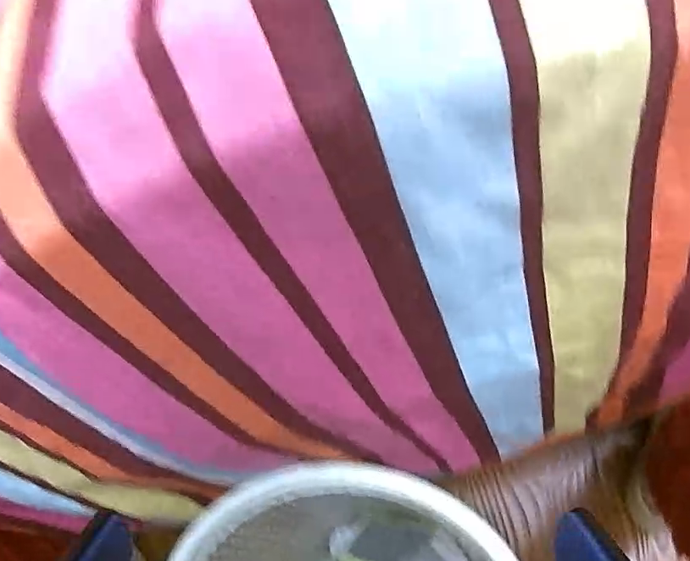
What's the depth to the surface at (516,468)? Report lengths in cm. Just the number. 48.1
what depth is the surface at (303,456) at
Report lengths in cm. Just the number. 27.8
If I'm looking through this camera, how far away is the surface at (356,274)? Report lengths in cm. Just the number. 15.1
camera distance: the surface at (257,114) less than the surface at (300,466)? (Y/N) Y
